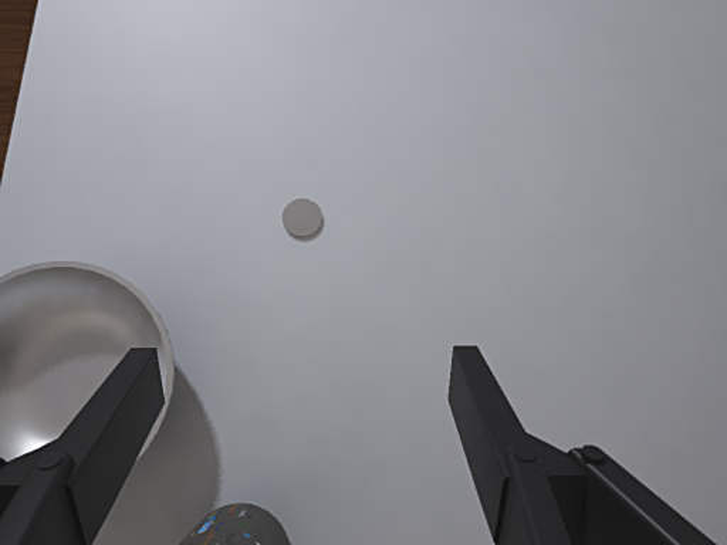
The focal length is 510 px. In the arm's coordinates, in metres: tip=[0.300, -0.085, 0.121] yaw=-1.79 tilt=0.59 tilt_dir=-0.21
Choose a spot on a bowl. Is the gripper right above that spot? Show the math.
Bowl: at (68, 347)
Spot straight below the gripper: (322, 374)
Error right in the picture ~ -0.134 m
Error up in the picture ~ 0.016 m
Picture right, in the arm's axes = (cos(yaw), sin(yaw)) = (cos(-1.79), sin(-1.79)) = (-0.217, -0.976)
Picture up, in the arm's axes = (-sin(yaw), cos(yaw)) = (0.976, -0.217)
Move = error right * picture right + error up * picture up = -0.134 * (-0.217, -0.976) + 0.016 * (0.976, -0.217) = (0.045, 0.127) m
Target = tip + move = (0.300, -0.085) + (0.045, 0.127) = (0.345, 0.042) m
Distance to move = sqrt(0.045**2 + 0.127**2) = 0.135 m
Lined up (within 0.02 m)? 0.135 >= 0.02, so no
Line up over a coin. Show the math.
Coin: at (301, 217)
Spot straight below the gripper: (322, 374)
Error right in the picture ~ -0.011 m
Error up in the picture ~ 0.088 m
Picture right, in the arm's axes = (cos(yaw), sin(yaw)) = (cos(-1.79), sin(-1.79)) = (-0.217, -0.976)
Picture up, in the arm's axes = (-sin(yaw), cos(yaw)) = (0.976, -0.217)
Move = error right * picture right + error up * picture up = -0.011 * (-0.217, -0.976) + 0.088 * (0.976, -0.217) = (0.088, -0.008) m
Target = tip + move = (0.300, -0.085) + (0.088, -0.008) = (0.388, -0.093) m
Distance to move = sqrt(0.088**2 + (-0.008)**2) = 0.088 m
Lined up already (within 0.02 m)? 0.088 >= 0.02, so no
